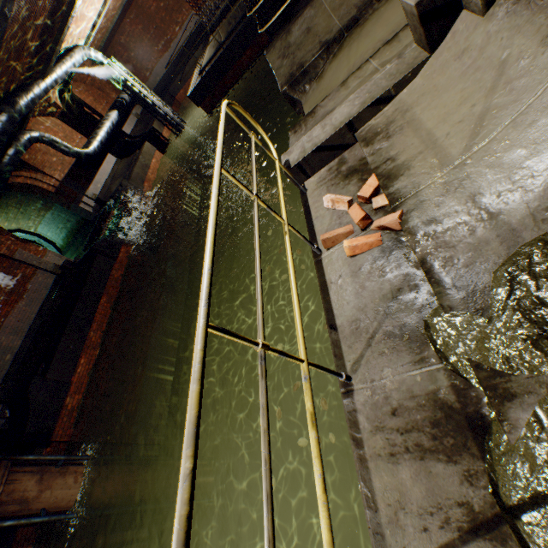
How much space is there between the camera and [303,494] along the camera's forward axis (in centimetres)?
707

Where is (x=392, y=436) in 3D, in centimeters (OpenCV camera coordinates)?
(72, 99, 167)

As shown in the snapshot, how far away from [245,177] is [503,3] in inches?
606

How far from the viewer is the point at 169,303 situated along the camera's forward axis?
12922 mm

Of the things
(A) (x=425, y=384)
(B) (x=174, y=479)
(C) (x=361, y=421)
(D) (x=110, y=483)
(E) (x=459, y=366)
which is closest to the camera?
(E) (x=459, y=366)

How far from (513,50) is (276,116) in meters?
14.5

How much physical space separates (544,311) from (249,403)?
31.1ft

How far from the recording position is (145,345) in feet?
36.6

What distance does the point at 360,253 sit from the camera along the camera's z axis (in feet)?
7.94

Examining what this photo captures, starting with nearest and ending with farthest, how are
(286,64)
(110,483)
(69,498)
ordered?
(286,64)
(69,498)
(110,483)

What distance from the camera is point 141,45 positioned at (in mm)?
21281

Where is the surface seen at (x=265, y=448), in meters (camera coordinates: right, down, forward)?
(-0.03, 0.73, 1.14)

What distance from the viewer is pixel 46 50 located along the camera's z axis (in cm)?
959

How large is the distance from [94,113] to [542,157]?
911 inches

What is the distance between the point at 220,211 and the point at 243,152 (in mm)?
4556

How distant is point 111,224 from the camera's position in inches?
544

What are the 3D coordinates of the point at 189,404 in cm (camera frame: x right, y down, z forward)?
(-30, 47, 99)

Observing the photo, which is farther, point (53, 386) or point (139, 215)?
point (139, 215)

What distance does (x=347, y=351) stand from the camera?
2.11 m

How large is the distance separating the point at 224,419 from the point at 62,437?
4751 millimetres

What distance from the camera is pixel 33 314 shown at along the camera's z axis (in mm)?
10656

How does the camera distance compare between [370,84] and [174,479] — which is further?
[174,479]

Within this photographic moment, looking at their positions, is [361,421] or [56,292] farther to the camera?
[56,292]
